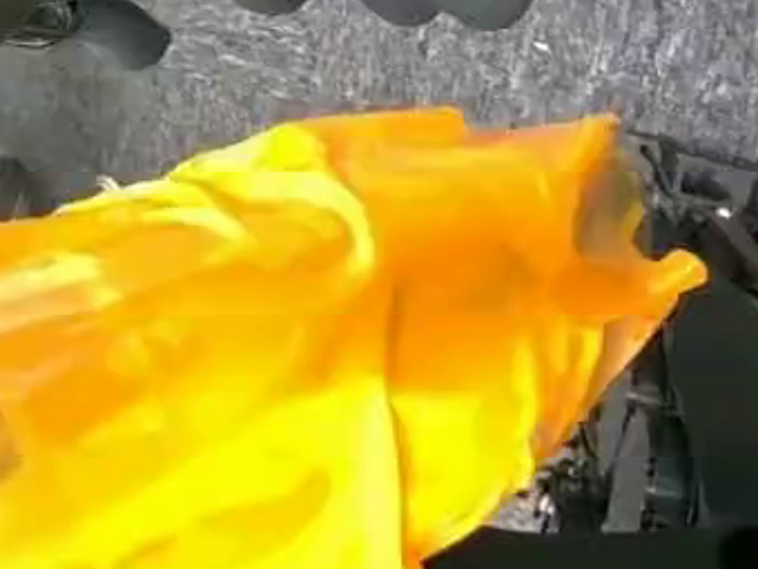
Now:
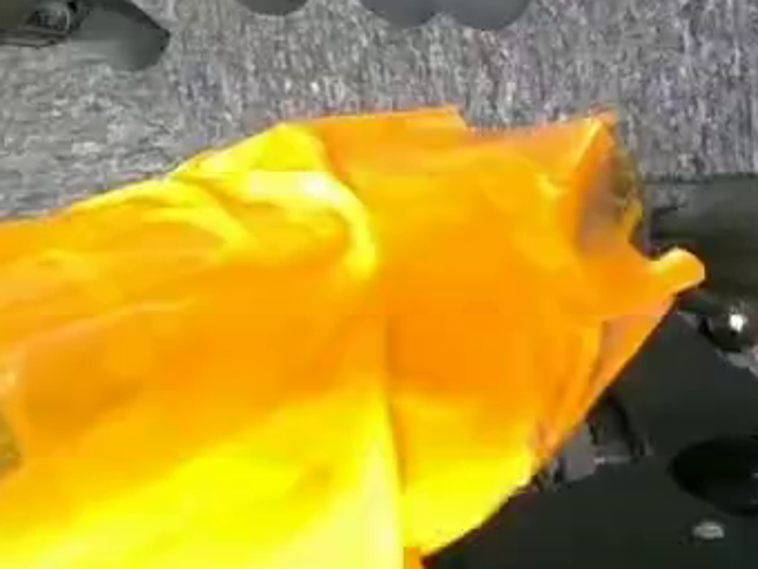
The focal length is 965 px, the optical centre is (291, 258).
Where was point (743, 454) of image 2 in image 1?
out of view
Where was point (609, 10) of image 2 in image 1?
out of view
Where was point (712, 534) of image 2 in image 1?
out of view
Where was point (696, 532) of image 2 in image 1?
out of view
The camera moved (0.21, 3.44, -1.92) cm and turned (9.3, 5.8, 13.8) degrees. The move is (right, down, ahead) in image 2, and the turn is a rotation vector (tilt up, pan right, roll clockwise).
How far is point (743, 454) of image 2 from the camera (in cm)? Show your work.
Match in image 1: out of view, so can't triangulate
Estimated depth ≈ 28.5 cm
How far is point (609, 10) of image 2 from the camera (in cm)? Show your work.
Match in image 1: out of view, so can't triangulate
Estimated depth ≈ 61.2 cm
